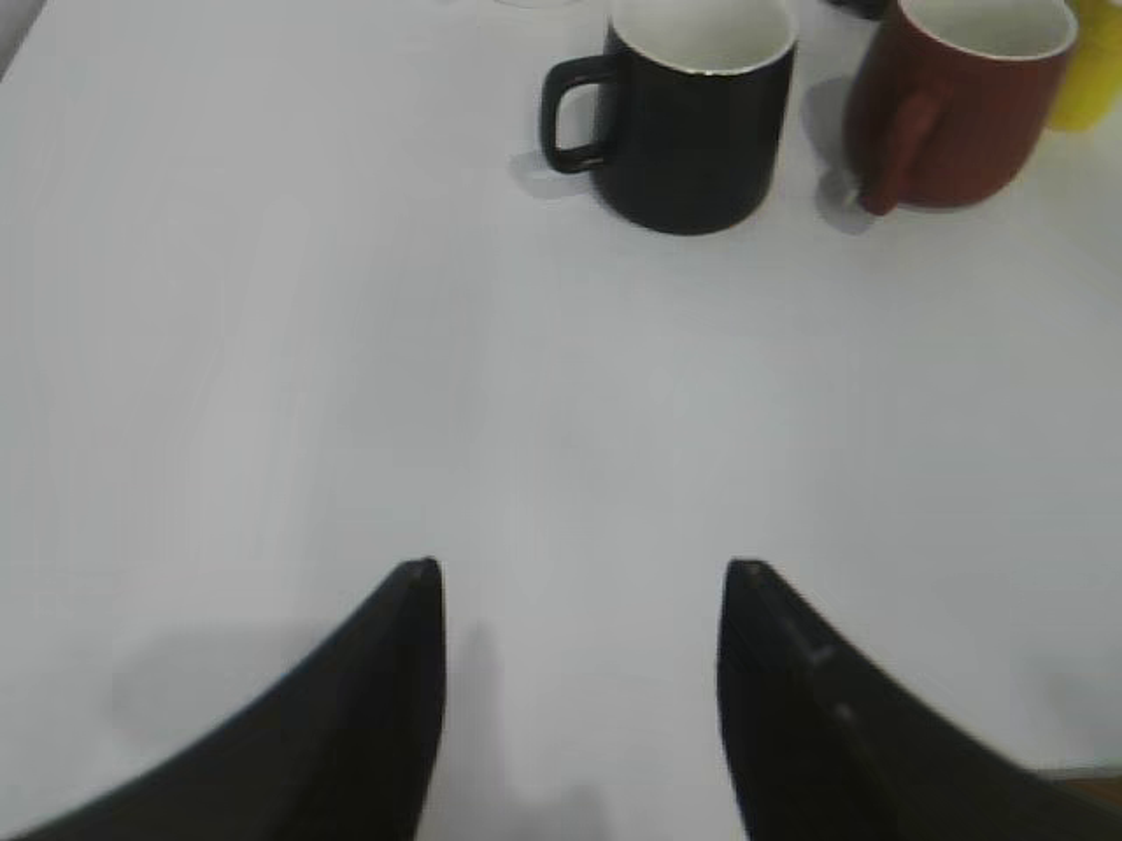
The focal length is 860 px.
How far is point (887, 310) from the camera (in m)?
0.39
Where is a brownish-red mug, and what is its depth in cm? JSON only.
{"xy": [959, 77], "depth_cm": 36.9}
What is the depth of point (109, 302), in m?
0.38
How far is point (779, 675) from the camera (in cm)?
9.1
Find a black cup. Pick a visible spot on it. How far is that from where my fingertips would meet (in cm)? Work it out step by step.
Where the fingertips would meet: at (577, 618), depth ~ 12.0 cm
Black cup: at (691, 74), depth ~ 34.8 cm
Ahead = object depth - fingertip depth = 34.8 - 12.0 = 22.8 cm
Right of the fingertips ~ 5.0 cm
Down from the fingertips ~ -15.9 cm
Straight-line distance = sqrt(ahead**2 + right**2 + down**2) = sqrt(22.8**2 + 5.0**2 + (-15.9)**2) = 28.2 cm
